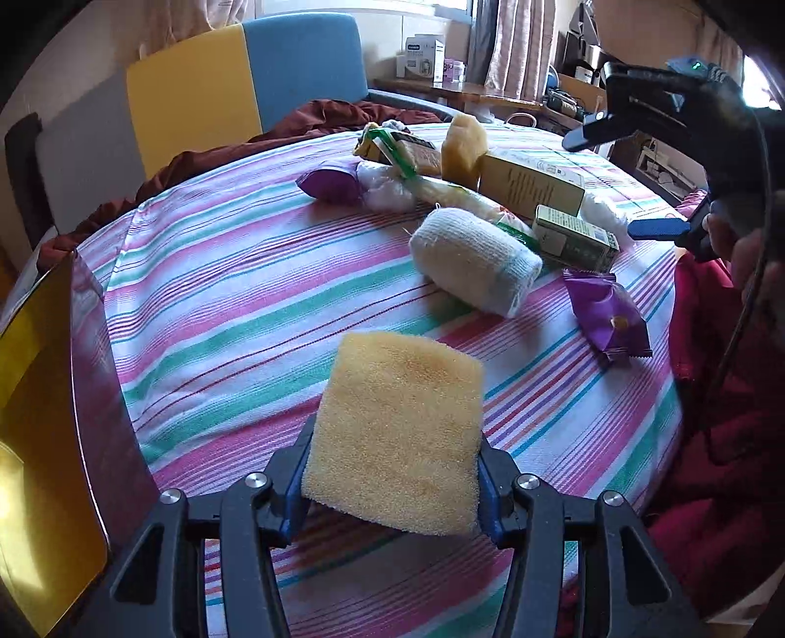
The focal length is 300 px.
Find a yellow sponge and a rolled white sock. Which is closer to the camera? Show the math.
Yellow sponge: at (398, 432), depth ≈ 9.1 cm
Rolled white sock: at (474, 263), depth ≈ 14.3 cm
Depths: 9.1 < 14.3
Closer to the camera: yellow sponge
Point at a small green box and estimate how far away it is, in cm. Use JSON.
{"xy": [574, 238], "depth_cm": 18.3}
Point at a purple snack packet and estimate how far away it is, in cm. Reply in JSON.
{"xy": [609, 317], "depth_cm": 13.8}
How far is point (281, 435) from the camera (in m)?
0.122
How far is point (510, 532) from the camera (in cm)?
6.1
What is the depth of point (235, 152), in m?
0.343
